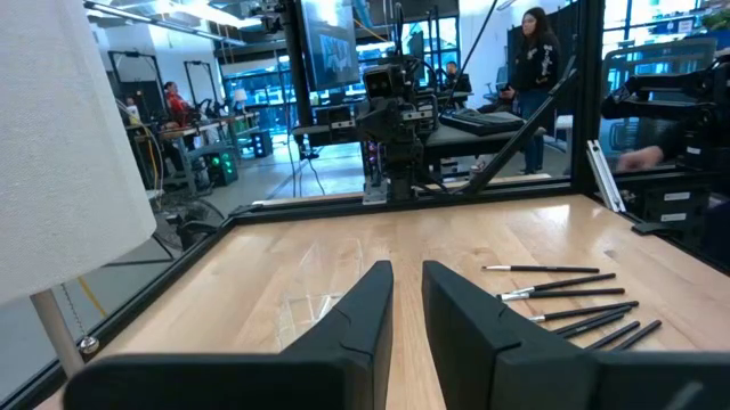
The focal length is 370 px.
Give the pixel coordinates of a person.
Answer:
[535,68]

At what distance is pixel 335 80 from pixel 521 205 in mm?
836

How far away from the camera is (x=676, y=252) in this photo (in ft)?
1.579

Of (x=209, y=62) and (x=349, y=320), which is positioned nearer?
(x=349, y=320)

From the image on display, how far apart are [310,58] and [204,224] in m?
0.634

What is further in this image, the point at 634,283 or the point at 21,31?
the point at 634,283

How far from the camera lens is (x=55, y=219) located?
19.3 cm

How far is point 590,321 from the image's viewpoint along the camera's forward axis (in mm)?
370

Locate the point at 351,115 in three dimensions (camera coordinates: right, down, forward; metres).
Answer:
(-0.054, -0.314, 1.243)

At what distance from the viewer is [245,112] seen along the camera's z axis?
190.16 inches

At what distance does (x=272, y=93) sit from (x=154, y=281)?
4715 millimetres

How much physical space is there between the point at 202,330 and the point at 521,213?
1.805ft

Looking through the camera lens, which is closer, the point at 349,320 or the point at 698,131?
the point at 349,320

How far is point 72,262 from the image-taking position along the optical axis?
7.90 inches

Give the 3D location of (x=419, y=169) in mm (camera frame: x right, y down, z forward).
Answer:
(106, -82, 763)

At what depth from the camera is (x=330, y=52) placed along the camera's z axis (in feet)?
4.127

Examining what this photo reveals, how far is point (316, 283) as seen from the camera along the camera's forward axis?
0.520 m

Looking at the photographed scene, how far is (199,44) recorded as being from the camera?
476.6 cm
